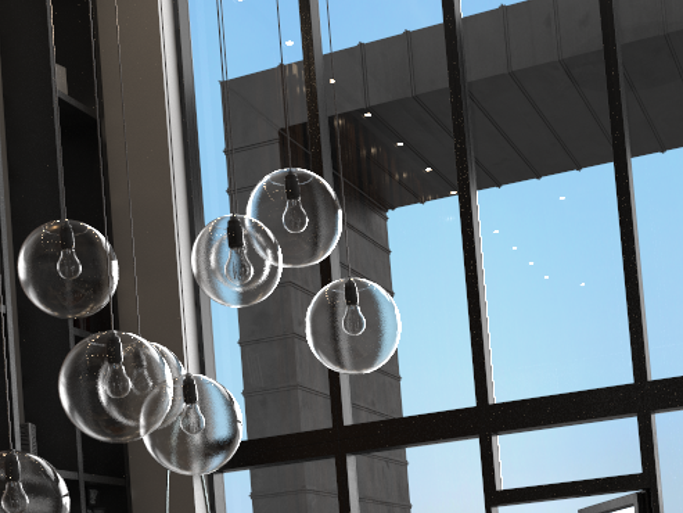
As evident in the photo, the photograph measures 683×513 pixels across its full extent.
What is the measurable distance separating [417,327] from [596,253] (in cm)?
106

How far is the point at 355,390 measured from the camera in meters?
6.93

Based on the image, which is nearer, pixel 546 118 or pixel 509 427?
pixel 509 427

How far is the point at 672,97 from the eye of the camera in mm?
6579

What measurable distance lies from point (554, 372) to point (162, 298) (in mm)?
2343

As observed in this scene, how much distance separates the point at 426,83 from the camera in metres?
7.20

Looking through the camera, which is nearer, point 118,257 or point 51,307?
point 51,307

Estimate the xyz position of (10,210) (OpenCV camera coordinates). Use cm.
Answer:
(-186, -23, 725)

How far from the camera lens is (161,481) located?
7006mm

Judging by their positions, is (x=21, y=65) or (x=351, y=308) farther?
(x=21, y=65)

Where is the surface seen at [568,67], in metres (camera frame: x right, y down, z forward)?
(1.22, -0.99, 6.87)

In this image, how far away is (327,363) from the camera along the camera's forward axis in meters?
3.04

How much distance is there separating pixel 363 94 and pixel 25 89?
1.90 meters

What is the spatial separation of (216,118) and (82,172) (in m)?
0.86

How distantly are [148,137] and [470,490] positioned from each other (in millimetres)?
2832

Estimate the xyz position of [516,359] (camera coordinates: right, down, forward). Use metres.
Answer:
(0.94, 0.54, 6.58)

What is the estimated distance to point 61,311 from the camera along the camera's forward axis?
3.07 metres

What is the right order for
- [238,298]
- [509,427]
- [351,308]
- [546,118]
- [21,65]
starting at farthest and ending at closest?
[21,65] → [546,118] → [509,427] → [351,308] → [238,298]

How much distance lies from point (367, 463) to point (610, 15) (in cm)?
268

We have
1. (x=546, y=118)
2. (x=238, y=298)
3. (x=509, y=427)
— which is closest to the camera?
(x=238, y=298)

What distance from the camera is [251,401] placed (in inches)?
283

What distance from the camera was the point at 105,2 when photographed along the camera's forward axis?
7915 mm

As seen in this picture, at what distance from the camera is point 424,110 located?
7168 mm
